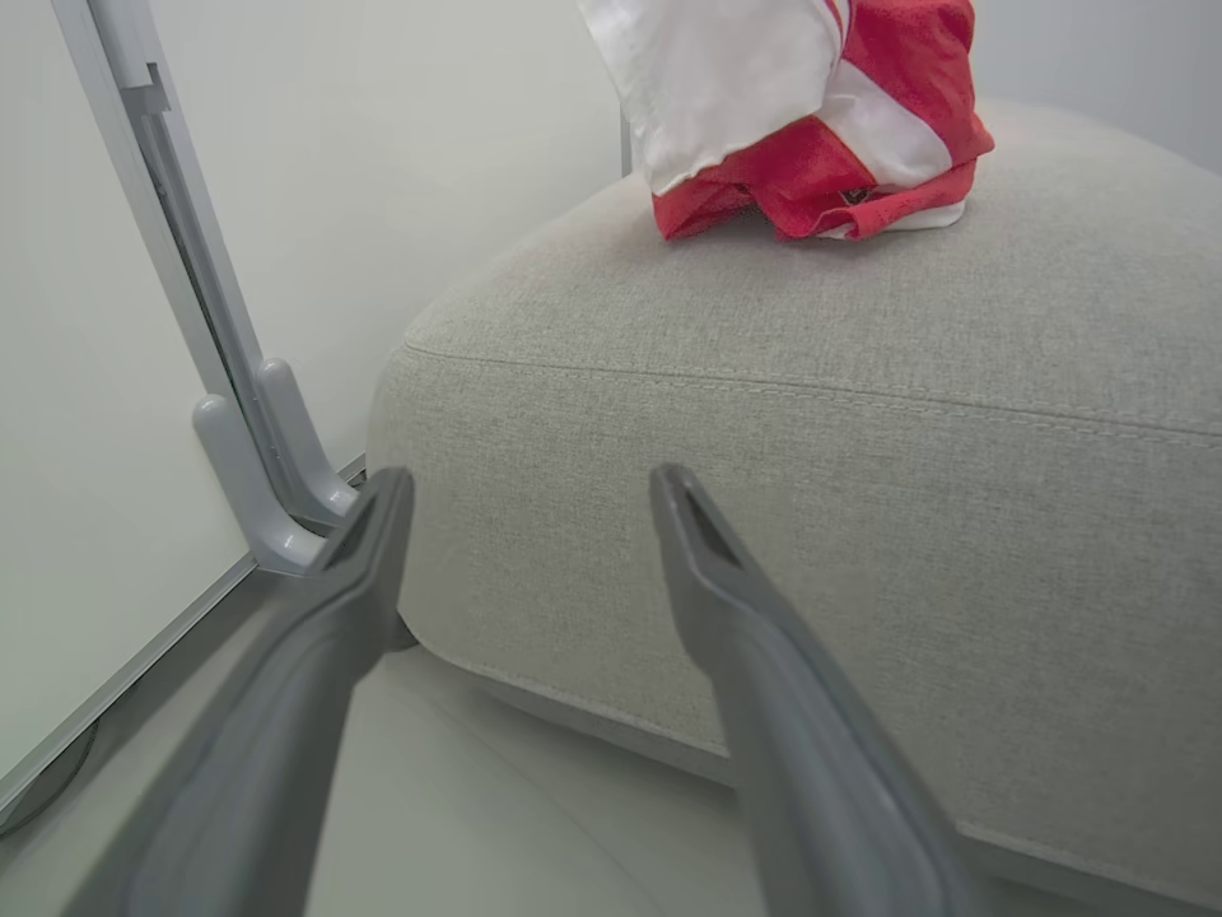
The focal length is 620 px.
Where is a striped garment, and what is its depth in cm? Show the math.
Position in the image: (815, 127)
Opposite edges: (626, 120), (980, 120)
Span in the image = 980 - 626 = 354 px
True span ≈ 17.4 cm
Distance from the camera = focal length × true span / span in the image = 620 × 17.4 / 354 = 30.5 cm
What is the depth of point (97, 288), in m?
0.459
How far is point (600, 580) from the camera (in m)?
0.324
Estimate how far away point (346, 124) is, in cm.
66.7
